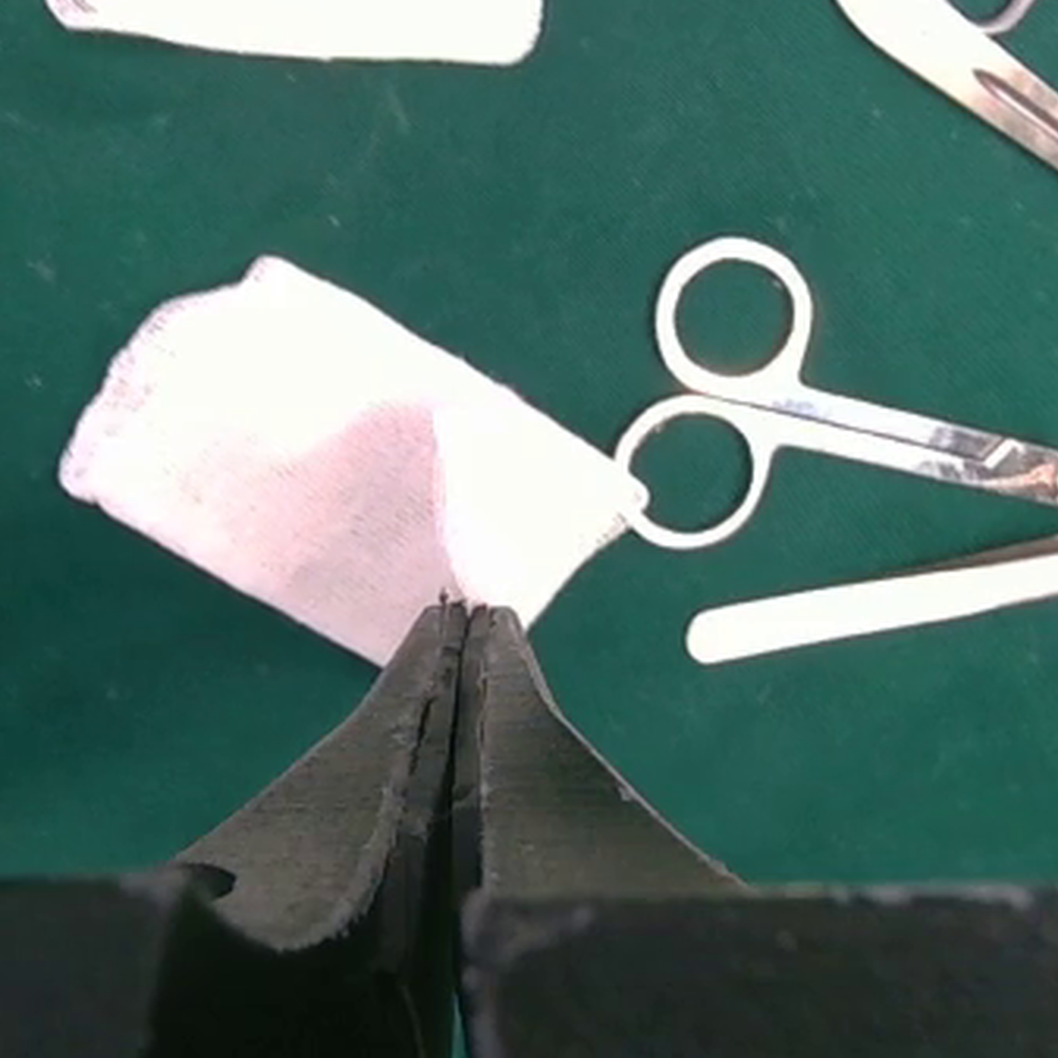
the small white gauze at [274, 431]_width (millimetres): 47
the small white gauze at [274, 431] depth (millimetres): 185
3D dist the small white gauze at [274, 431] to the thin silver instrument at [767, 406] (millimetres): 84
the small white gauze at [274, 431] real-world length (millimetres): 78
